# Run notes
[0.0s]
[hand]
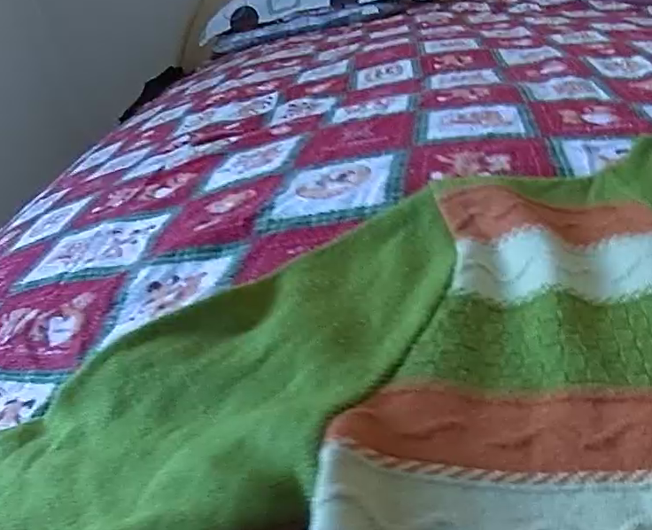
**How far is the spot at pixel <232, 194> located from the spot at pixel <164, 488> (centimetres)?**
27.3 cm.

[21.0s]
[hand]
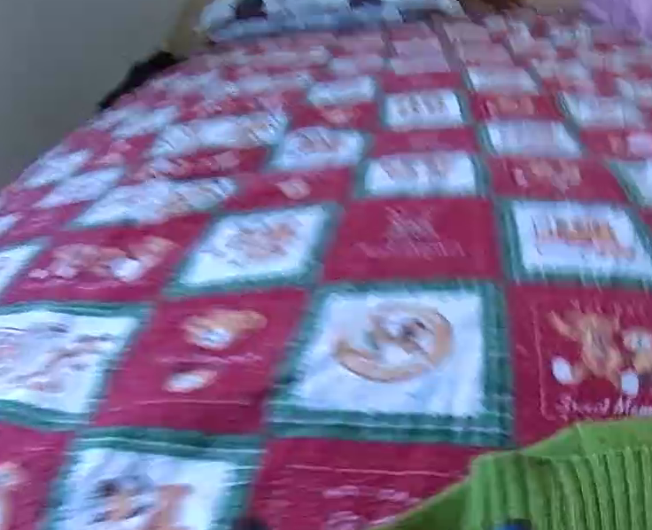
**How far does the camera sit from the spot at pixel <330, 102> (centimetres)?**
58.6 cm.

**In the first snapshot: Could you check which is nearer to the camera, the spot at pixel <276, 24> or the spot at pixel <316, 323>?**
The spot at pixel <316, 323>.

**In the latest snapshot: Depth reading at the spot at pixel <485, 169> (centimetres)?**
36.3 cm.

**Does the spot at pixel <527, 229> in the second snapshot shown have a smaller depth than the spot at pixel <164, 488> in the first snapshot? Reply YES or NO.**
NO.

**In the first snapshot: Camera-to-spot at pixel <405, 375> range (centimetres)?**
18.2 cm.

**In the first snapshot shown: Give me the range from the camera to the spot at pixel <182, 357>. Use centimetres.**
22.9 cm.

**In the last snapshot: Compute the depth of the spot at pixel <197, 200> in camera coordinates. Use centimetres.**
40.1 cm.

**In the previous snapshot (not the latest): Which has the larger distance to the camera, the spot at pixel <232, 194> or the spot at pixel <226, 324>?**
The spot at pixel <232, 194>.

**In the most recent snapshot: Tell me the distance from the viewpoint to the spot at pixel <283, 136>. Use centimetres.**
50.2 cm.

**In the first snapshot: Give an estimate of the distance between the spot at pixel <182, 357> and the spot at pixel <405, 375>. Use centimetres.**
10.2 cm.

